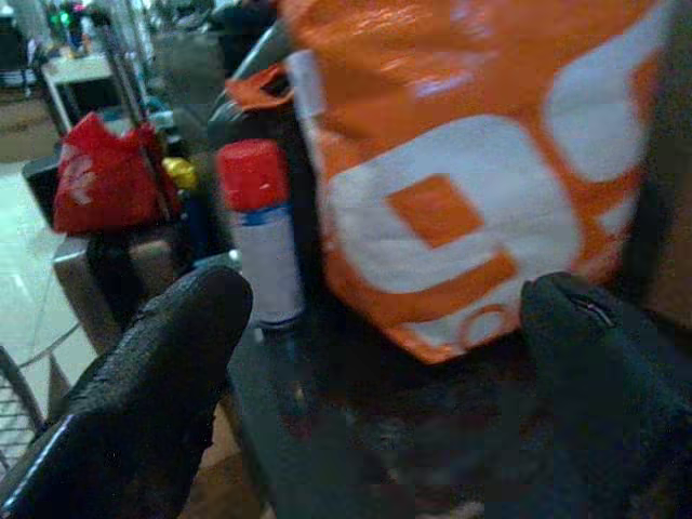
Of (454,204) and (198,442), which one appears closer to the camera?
(198,442)

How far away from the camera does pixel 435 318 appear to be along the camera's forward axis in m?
0.388

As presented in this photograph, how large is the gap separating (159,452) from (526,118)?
0.327 metres

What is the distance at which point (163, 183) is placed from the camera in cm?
96.4

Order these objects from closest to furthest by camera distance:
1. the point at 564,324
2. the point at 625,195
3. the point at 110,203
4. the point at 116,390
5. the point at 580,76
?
the point at 116,390 → the point at 564,324 → the point at 580,76 → the point at 625,195 → the point at 110,203

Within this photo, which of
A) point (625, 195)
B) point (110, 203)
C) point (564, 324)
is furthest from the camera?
point (110, 203)

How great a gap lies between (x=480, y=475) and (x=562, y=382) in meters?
0.300

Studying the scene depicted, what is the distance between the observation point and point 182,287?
0.272 ft

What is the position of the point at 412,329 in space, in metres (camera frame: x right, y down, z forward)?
(0.057, 0.063, 0.396)

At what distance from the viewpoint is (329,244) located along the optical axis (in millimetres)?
413

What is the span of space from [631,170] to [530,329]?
0.364 m

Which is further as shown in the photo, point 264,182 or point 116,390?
point 264,182

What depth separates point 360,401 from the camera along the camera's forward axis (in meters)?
0.409

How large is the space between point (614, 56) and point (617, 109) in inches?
1.65

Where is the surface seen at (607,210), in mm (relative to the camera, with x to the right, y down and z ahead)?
(232, -45, 393)

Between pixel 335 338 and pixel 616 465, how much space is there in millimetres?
417

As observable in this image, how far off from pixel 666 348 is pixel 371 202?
0.930 ft

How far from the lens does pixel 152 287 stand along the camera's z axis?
0.964 metres

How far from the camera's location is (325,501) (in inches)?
13.24

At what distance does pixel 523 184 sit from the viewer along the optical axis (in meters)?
0.343

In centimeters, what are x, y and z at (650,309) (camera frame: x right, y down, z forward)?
(32.0, 5.3, 46.3)

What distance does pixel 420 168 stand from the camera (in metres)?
0.323

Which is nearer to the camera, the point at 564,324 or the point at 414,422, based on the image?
the point at 564,324
